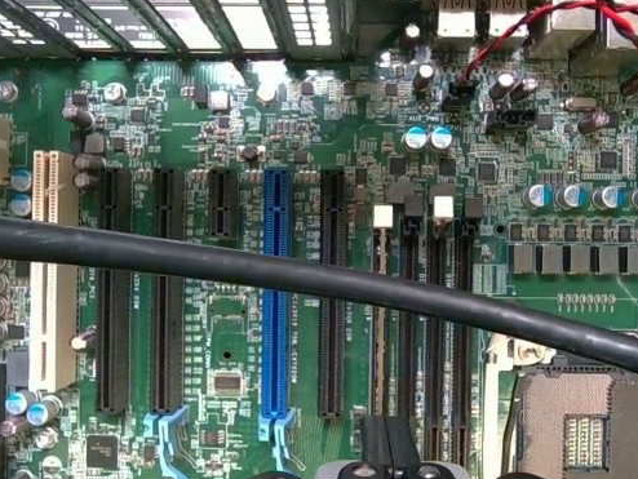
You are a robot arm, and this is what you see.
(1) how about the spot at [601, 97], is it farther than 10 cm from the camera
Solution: yes
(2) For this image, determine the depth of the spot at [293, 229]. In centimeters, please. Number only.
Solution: 19.4
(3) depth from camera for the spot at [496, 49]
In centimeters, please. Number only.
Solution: 18.8
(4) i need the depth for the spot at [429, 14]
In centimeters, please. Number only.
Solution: 18.8
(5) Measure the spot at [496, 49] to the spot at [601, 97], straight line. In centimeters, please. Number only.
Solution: 4.4
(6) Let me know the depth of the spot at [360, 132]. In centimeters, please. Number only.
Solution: 19.3
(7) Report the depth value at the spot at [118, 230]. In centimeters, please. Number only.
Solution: 19.0
